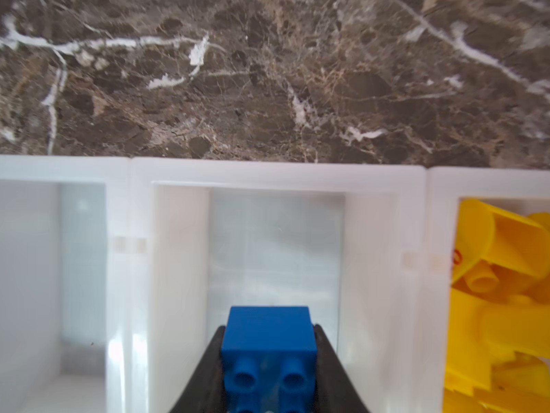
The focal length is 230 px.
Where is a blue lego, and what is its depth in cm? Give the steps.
Pixel: (270, 346)
Endpoints: (222, 359), (315, 359)
Apparent size = 315 − 222 = 93 px
Actual size ≈ 3.0 cm
Distance = focal length × actual size / apparent size = 230 × 3.0 / 93 = 7.4 cm
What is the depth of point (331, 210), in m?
0.168
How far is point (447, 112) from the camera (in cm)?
16.3
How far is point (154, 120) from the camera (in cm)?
17.7
